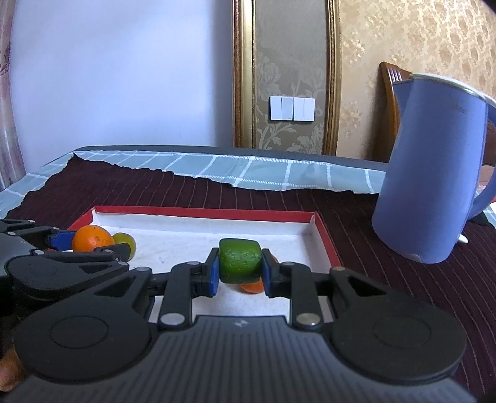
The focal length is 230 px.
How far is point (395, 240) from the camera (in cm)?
24.8
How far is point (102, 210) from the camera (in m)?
0.287
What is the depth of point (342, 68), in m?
0.766
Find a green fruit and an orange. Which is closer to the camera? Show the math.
Green fruit: pixel (240, 256), depth ≈ 12.5 cm
Orange: pixel (90, 237), depth ≈ 16.6 cm
Comparison: 12.5 < 16.6
Answer: green fruit
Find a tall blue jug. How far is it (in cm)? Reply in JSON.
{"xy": [426, 202], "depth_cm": 20.6}
